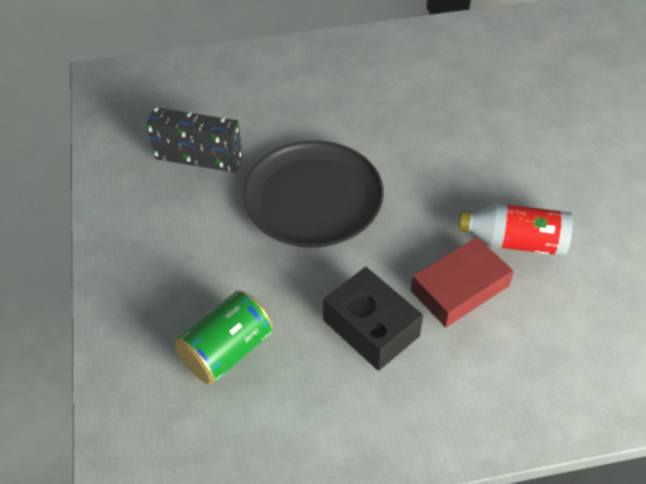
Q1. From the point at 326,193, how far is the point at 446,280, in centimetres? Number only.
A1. 25.3

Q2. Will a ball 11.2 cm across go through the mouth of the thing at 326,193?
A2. Yes

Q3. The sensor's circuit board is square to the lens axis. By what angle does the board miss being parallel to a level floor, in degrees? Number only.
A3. 38

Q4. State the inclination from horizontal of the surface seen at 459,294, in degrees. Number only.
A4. 0

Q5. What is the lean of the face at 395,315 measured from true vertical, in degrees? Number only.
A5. 90

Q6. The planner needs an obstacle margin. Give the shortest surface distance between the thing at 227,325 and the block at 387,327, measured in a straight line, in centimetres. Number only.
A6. 7.3

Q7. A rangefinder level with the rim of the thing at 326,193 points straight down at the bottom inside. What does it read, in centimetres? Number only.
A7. 1.5

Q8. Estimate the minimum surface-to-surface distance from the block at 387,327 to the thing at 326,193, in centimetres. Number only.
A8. 7.8

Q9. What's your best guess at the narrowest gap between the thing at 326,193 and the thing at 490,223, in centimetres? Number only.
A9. 11.8

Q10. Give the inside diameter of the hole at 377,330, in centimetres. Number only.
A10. 2.3

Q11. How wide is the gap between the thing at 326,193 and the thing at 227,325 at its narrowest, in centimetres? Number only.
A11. 12.3

